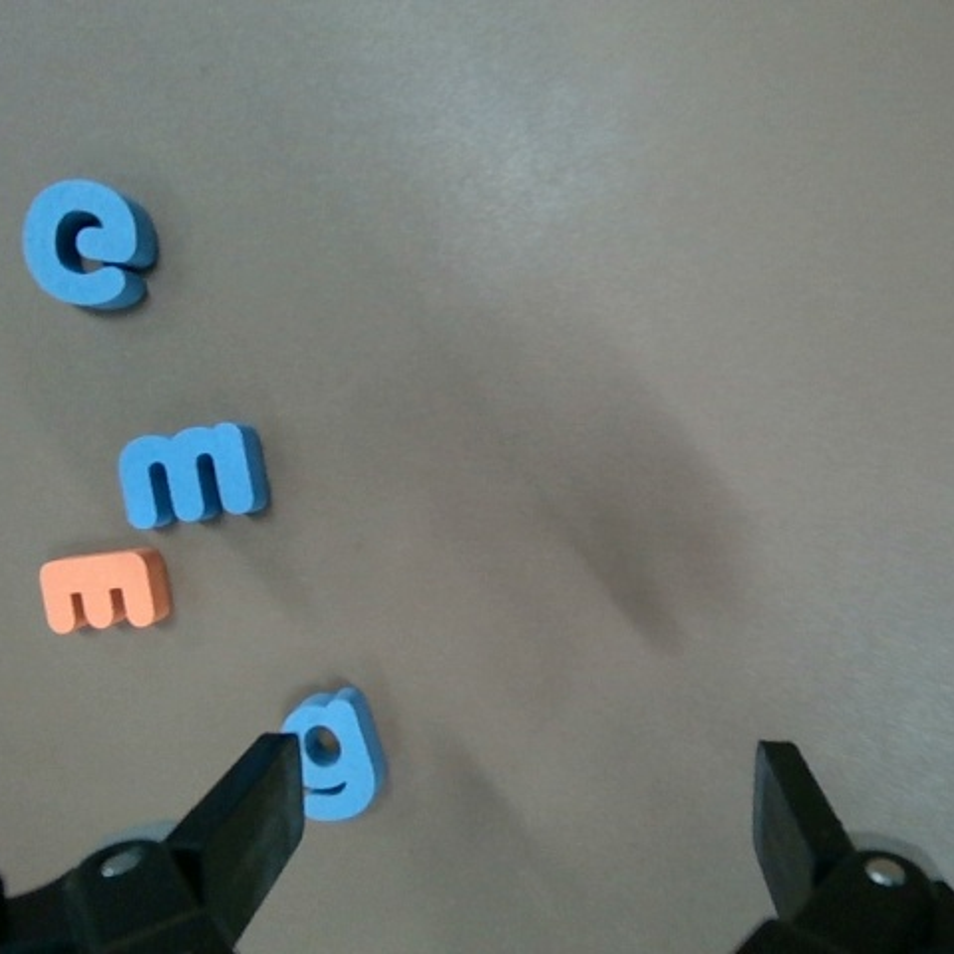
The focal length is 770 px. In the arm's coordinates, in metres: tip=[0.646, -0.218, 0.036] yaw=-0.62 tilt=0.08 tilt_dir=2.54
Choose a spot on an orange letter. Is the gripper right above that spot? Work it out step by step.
Orange letter: pixel (98, 591)
Going straight down, the gripper lands at: (553, 704)
Offset right in the image: about -0.121 m
Offset up in the image: about 0.032 m
Image right, in the arm's axes = (cos(yaw), sin(yaw)) = (cos(-0.62), sin(-0.62)) = (0.814, -0.581)
Image up, in the arm's axes = (-sin(yaw), cos(yaw)) = (0.581, 0.814)
Move = offset right * image right + offset up * image up = -0.121 * (0.814, -0.581) + 0.032 * (0.581, 0.814) = (-0.080, 0.096) m
Target = tip + move = (0.646, -0.218) + (-0.080, 0.096) = (0.566, -0.122) m
Length of the move = sqrt((-0.080)^2 + 0.096^2) = 0.125 m
Lined up (within 0.02 m)? 0.125 >= 0.02, so no
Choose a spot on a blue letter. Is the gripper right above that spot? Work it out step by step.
Blue letter: pixel (80, 219)
Going straight down, the gripper lands at: (553, 704)
Offset right in the image: about -0.122 m
Offset up in the image: about 0.130 m
Image right, in the arm's axes = (cos(yaw), sin(yaw)) = (cos(-0.62), sin(-0.62)) = (0.814, -0.581)
Image up, in the arm's axes = (-sin(yaw), cos(yaw)) = (0.581, 0.814)
Move = offset right * image right + offset up * image up = -0.122 * (0.814, -0.581) + 0.130 * (0.581, 0.814) = (-0.024, 0.177) m
Target = tip + move = (0.646, -0.218) + (-0.024, 0.177) = (0.622, -0.041) m
Length of the move = sqrt((-0.024)^2 + 0.177^2) = 0.179 m
Lined up (within 0.02 m)? 0.179 >= 0.02, so no
